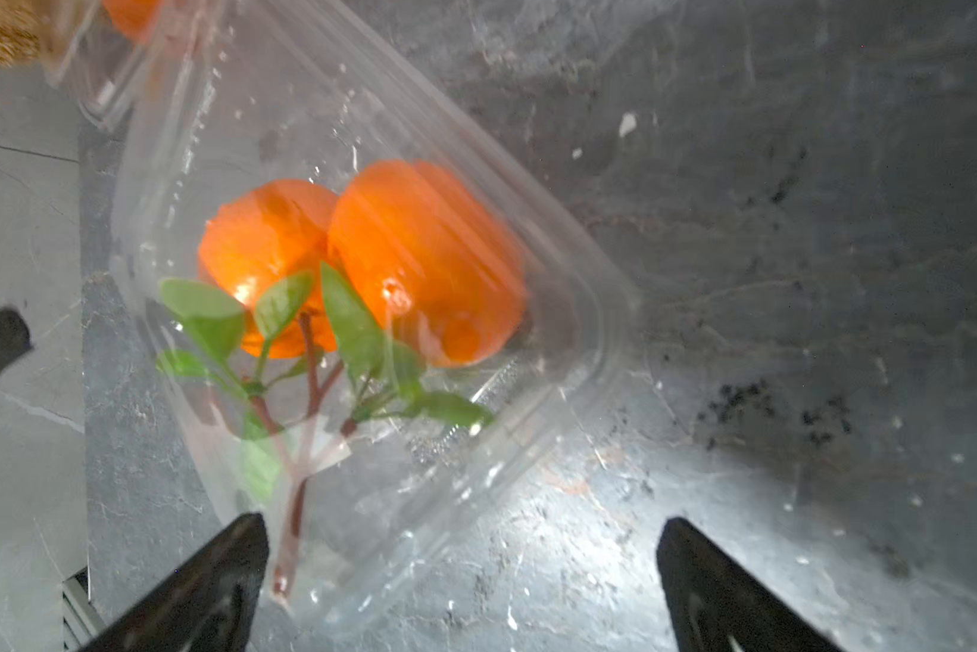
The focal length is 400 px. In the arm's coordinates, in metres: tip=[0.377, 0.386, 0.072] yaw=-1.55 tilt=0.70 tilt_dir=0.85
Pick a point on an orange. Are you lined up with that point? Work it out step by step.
Orange: pixel (264, 239)
Spot straight below the gripper: (551, 459)
Offset right in the picture ≈ -0.079 m
Offset up in the picture ≈ 0.071 m
Picture right, in the arm's axes = (cos(yaw), sin(yaw)) = (cos(-1.55), sin(-1.55)) = (0.021, -1.000)
Picture up, in the arm's axes = (-sin(yaw), cos(yaw)) = (1.000, 0.021)
Move = offset right · picture right + offset up · picture up = -0.079 · (0.021, -1.000) + 0.071 · (1.000, 0.021) = (0.069, 0.080) m
Target = tip + move = (0.377, 0.386) + (0.069, 0.080) = (0.446, 0.466) m
Length of the move = √(0.069² + 0.080²) = 0.106 m
Lined up (within 0.02 m)? 0.106 ≥ 0.02, so no
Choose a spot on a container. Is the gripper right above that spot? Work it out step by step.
Container: pixel (423, 453)
Spot straight below the gripper: (551, 459)
Offset right in the picture ≈ -0.057 m
Offset up in the picture ≈ -0.008 m
Picture right, in the arm's axes = (cos(yaw), sin(yaw)) = (cos(-1.55), sin(-1.55)) = (0.021, -1.000)
Picture up, in the arm's axes = (-sin(yaw), cos(yaw)) = (1.000, 0.021)
Move = offset right · picture right + offset up · picture up = -0.057 · (0.021, -1.000) + (-0.008) · (1.000, 0.021) = (-0.009, 0.057) m
Target = tip + move = (0.377, 0.386) + (-0.009, 0.057) = (0.368, 0.443) m
Length of the move = √((-0.009)² + 0.057²) = 0.058 m
Lined up (within 0.02 m)? 0.058 ≥ 0.02, so no
